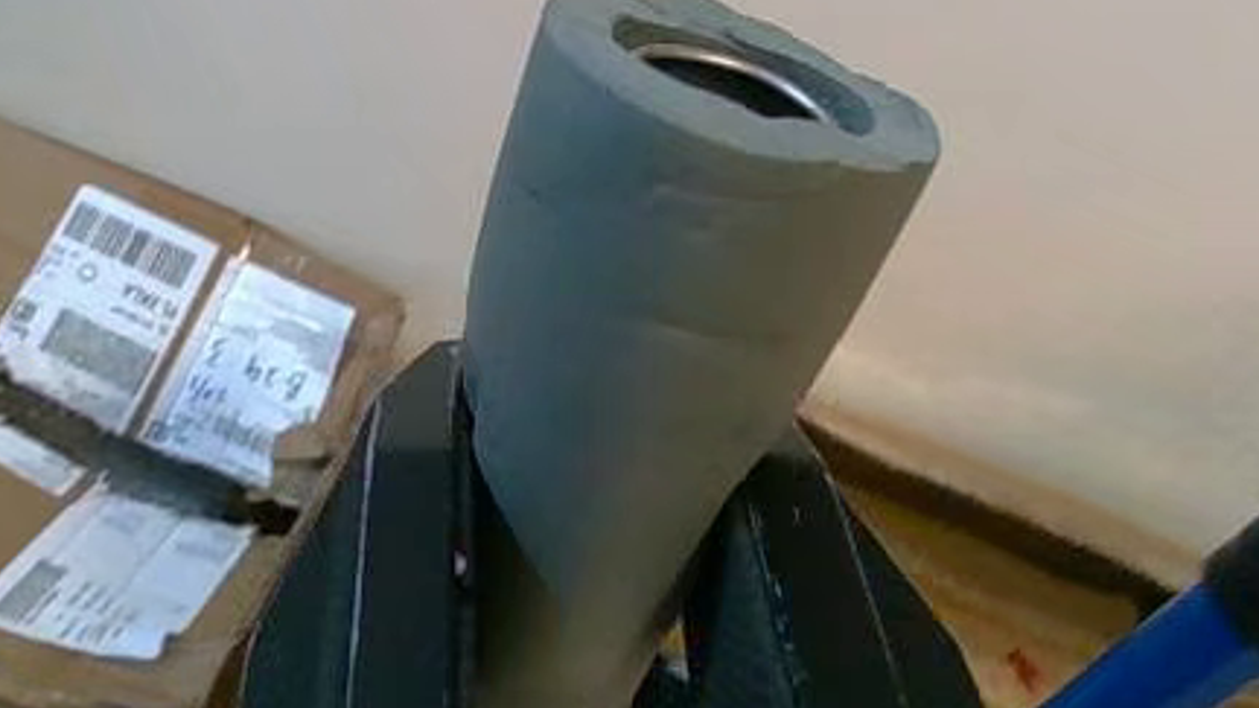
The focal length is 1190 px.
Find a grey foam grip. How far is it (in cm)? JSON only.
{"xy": [689, 234], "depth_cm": 6.6}
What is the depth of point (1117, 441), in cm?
63.2
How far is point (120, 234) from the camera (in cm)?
71.8
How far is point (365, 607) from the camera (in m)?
0.068
